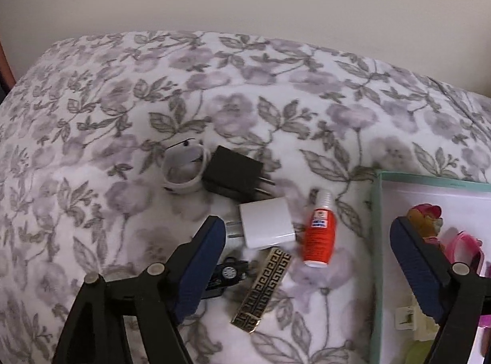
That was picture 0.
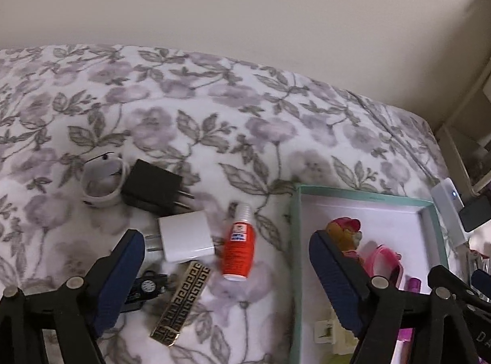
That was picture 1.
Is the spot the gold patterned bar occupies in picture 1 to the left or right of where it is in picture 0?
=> left
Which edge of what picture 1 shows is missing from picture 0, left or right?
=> right
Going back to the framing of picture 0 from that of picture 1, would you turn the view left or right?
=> left
